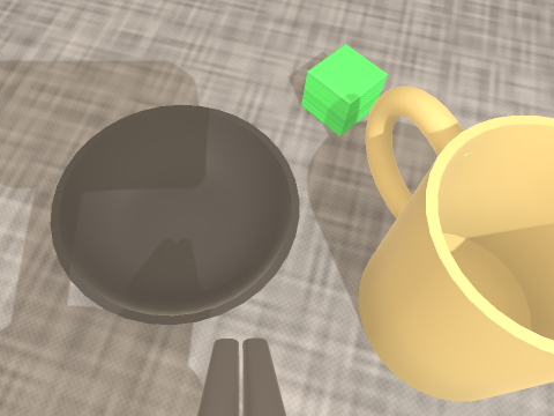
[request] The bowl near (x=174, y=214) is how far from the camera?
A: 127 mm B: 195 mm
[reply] B: 195 mm
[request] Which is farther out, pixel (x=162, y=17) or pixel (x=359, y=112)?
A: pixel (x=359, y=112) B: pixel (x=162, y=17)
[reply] B: pixel (x=162, y=17)
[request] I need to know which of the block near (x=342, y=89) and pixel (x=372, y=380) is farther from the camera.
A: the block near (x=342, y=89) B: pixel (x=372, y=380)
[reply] A: the block near (x=342, y=89)
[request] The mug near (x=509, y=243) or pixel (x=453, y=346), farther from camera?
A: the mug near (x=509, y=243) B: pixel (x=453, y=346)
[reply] A: the mug near (x=509, y=243)
